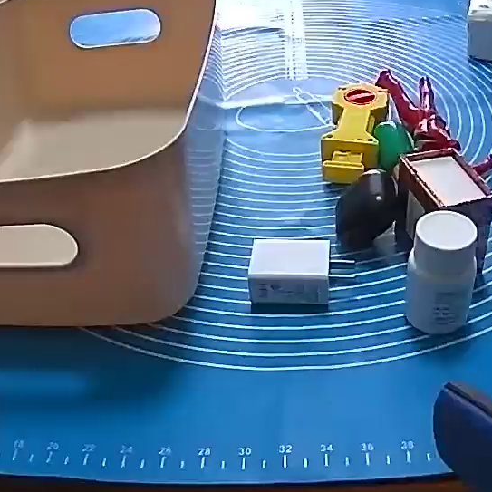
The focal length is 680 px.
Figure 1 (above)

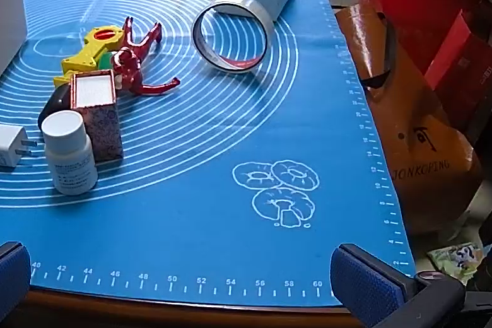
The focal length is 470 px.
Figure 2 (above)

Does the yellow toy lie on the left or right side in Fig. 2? left
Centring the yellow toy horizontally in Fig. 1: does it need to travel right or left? left
